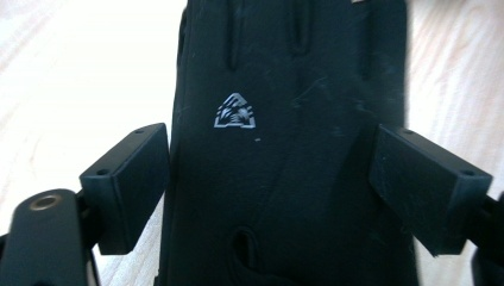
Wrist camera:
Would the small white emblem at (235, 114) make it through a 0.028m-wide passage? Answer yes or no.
yes
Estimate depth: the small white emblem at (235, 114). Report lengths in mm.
The depth is 123mm.
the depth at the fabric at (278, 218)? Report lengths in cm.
Roughly 10.6cm.
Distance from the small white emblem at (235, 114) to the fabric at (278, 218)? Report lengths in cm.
It comes to 5.1cm.
